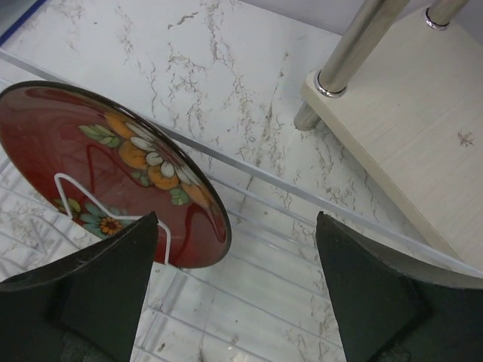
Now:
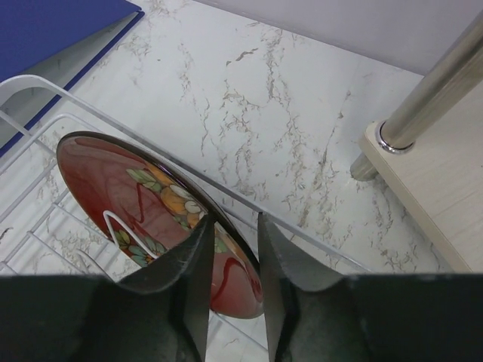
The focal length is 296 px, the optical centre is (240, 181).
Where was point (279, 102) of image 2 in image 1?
[224, 63]
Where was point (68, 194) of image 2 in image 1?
[7, 166]
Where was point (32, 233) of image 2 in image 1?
out of view
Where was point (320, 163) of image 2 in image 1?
[267, 117]
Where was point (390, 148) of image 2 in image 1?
[327, 93]
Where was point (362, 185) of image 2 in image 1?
[305, 135]
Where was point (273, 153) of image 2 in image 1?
[223, 110]
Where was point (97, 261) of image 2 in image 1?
[56, 225]
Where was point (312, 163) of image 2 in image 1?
[260, 117]
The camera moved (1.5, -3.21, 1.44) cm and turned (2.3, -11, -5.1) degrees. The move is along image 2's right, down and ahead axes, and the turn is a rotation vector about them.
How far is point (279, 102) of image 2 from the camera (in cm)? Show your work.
Same point in image 1: (224, 63)
Lens distortion: small
Corrected for the turn = (224, 63) rotated by (-2.3, 11, 5.1) degrees = (291, 77)
Disparity in y = 77 - 102 = -25 px
Pixels from centre = 77 - 181 = -104 px
Depth = (focal length * move down - pixels from centre * move ahead) / disparity = (296 * (-3.21) - (-104) * 1.44) / (-25) = (-950.16 - (-149.76)) / (-25) = -800.4 / (-25) = 32.0 cm
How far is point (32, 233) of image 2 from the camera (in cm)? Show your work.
Same point in image 1: out of view, so can't triangulate
Estimated depth: about 27.0 cm
